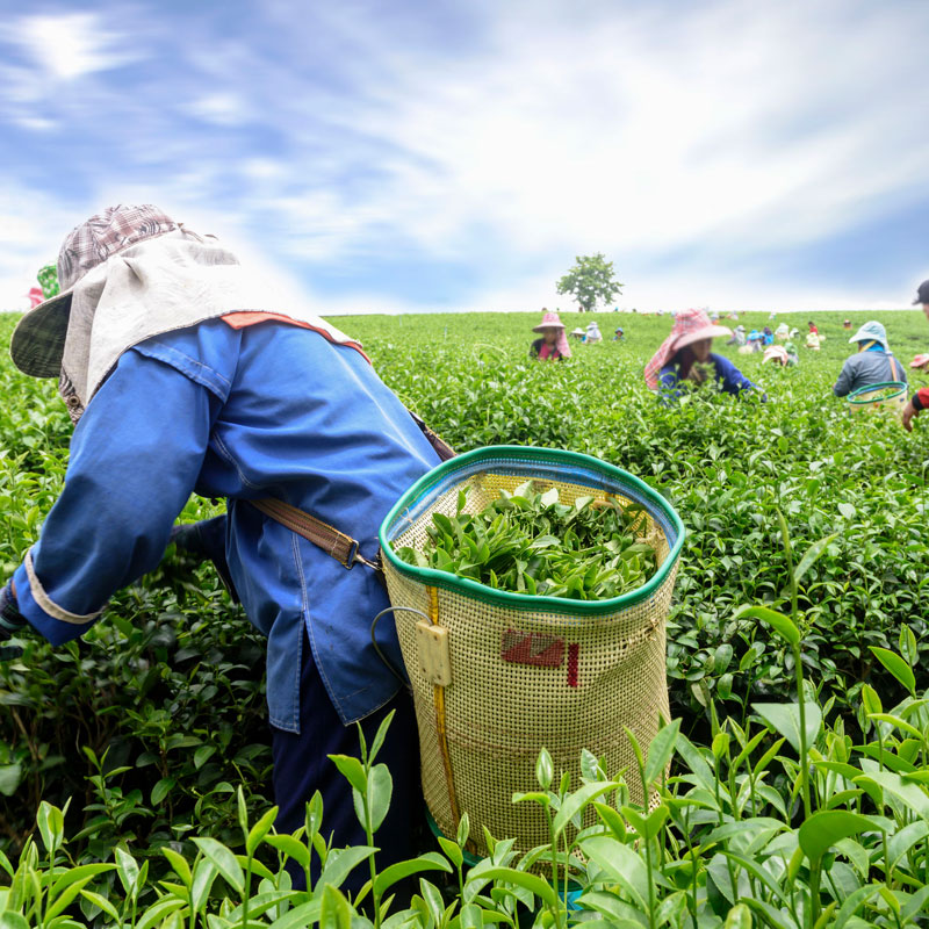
Input: For this image, is the camera closer to the green basket rim at (526, 598) or not, when compared with the blue denim jacket at (240, 455)? (Y/N)
Output: Y.
Input: Which is more close to camera, the worker wearing pink hat at (693, 358) or the woven mesh basket at (527, 652)?
Output: The woven mesh basket.
Input: How far are the woven mesh basket at (527, 652) and the green basket rim at (526, 598) from each other, in metres?
Output: 0.08 m.
Input: What is the true 3D distance from the worker wearing pink hat at (693, 358) to the spot at (365, 641), in metres?
Output: 3.05 m.
Input: From the viewpoint of this shot, is the spot at (609, 731) under 1 m away? (Y/N)
Output: N.
Input: Estimate the distance between the camera and the spot at (365, 641). Report lengths in metres.
Output: 1.53 m.
